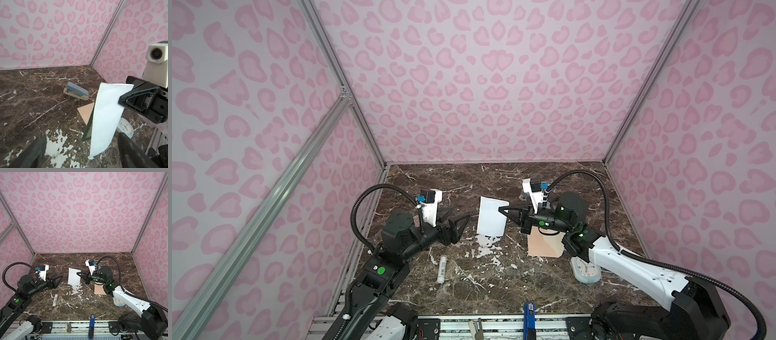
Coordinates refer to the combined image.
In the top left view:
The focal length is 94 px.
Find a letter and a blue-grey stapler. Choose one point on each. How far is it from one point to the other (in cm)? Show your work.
Letter: pixel (106, 113), depth ~ 16.8 cm
Blue-grey stapler: pixel (76, 93), depth ~ 54.2 cm
Offset across the image ~ 7.4 cm
Depth offset = 54.2 - 16.8 = 37.4 cm
Straight-line distance = sqrt(offset across the image**2 + depth offset**2) = sqrt(7.4**2 + 37.4**2) = 38.1 cm
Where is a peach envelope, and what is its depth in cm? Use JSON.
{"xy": [86, 112], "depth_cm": 51.7}
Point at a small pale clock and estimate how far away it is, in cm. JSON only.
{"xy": [125, 127], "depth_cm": 50.9}
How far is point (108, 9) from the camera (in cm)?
69.6
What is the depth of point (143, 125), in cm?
63.4
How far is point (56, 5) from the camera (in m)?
0.488
